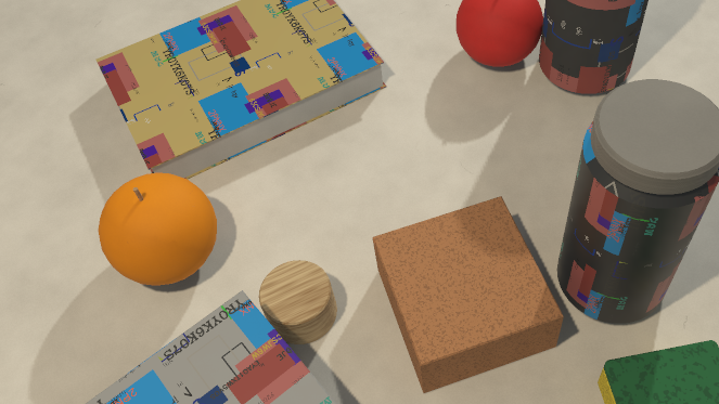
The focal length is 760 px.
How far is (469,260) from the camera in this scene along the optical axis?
1.354 feet

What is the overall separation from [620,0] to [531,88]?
0.100 m

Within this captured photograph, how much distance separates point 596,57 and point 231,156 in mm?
254

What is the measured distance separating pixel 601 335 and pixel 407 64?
24.5cm

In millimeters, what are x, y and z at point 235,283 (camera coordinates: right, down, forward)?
(-75, 49, 467)

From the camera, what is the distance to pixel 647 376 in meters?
0.377

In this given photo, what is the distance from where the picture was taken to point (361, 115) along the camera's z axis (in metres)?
0.534

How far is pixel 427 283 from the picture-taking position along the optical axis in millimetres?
408

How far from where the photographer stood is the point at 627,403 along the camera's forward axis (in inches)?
14.60

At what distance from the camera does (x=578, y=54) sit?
1.604ft

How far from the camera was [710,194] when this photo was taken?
33.0cm

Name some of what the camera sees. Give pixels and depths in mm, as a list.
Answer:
- book (240, 77): 532 mm
- cylinder (298, 301): 424 mm
- jar (639, 196): 325 mm

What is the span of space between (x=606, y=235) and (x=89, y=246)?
322 mm

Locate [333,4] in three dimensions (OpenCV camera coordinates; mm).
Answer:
(-19, -148, 565)

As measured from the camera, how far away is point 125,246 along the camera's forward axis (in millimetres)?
428
